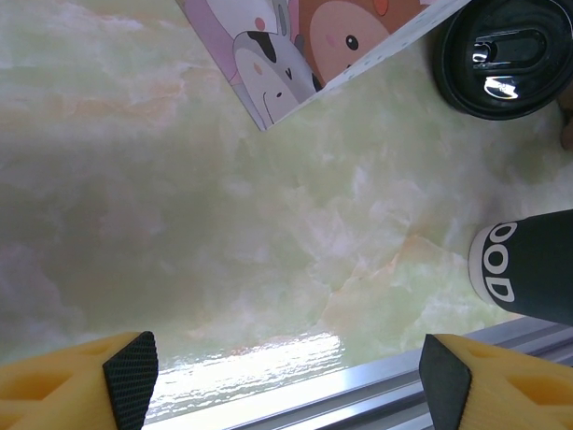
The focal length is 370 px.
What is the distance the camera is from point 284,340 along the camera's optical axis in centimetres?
20.0

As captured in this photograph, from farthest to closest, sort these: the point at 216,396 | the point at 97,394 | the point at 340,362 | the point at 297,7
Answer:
the point at 340,362 → the point at 216,396 → the point at 297,7 → the point at 97,394

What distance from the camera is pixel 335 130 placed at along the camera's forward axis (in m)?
0.23

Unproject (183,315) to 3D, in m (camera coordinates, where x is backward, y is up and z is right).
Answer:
(-0.178, -0.049, -0.050)

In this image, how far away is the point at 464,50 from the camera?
22.9 centimetres

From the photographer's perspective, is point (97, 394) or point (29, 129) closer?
point (97, 394)

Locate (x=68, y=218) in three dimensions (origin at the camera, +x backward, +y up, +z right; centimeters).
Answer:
(-16.0, -0.1, -9.6)

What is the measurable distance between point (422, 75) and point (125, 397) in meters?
0.27

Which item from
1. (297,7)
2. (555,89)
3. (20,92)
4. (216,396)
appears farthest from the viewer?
(555,89)

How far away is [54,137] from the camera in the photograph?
16.1 cm

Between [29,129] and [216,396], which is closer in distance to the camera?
[29,129]

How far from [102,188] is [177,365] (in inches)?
3.56

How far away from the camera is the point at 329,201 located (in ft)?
0.72

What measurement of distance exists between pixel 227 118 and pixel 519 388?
17.1 cm

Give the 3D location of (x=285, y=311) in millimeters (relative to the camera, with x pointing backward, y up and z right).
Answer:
(-202, -53, -1)

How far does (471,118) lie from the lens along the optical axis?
28.4 cm

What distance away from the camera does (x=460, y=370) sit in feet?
0.24

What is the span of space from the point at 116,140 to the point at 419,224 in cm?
19.3

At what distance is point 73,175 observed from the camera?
0.533 ft

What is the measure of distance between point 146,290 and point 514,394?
0.499 ft

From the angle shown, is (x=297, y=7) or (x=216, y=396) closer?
(x=297, y=7)

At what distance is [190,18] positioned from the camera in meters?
0.19

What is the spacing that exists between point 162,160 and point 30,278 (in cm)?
7.6
